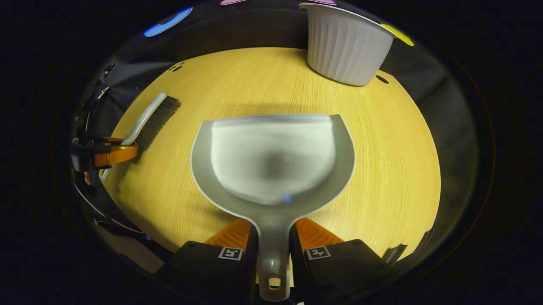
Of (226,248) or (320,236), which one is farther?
(320,236)

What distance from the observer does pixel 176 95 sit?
0.272 m

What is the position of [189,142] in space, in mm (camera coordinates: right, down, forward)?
(-142, -25, 201)

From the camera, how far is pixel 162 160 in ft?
0.618

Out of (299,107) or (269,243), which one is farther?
(299,107)

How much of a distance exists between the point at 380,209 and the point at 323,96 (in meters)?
0.256

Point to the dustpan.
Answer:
(273, 161)

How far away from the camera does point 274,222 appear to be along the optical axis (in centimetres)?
11.0

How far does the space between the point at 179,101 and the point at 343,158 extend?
0.377 meters

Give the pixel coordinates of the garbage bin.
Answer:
[345,46]

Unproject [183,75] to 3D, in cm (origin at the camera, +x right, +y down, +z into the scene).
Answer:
(-33.1, -34.0, 33.2)

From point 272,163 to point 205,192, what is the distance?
9.2cm

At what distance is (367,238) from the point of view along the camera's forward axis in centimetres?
12.6

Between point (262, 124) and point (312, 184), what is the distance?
11.2cm

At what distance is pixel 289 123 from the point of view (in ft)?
0.598

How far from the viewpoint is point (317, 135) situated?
17.9cm

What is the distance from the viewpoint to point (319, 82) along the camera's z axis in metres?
0.258

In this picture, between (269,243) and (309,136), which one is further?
(309,136)

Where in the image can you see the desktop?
[394, 140]

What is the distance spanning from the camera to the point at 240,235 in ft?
0.302
